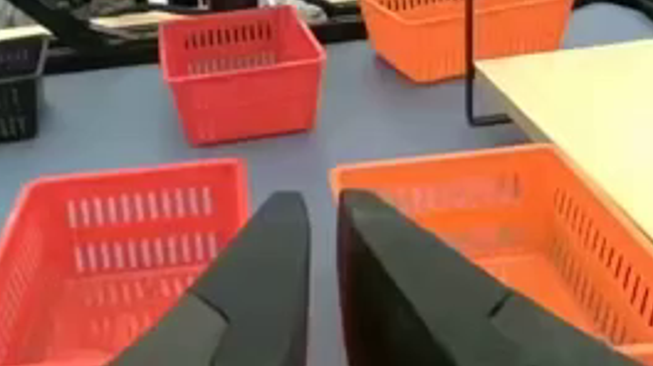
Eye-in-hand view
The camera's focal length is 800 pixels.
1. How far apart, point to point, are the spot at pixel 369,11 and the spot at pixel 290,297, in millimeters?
640
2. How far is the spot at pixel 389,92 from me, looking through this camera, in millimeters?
639
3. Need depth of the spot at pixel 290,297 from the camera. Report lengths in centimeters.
7.5
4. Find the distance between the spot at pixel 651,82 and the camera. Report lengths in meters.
0.508
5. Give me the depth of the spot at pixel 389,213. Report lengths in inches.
3.9
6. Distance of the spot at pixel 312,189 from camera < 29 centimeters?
no
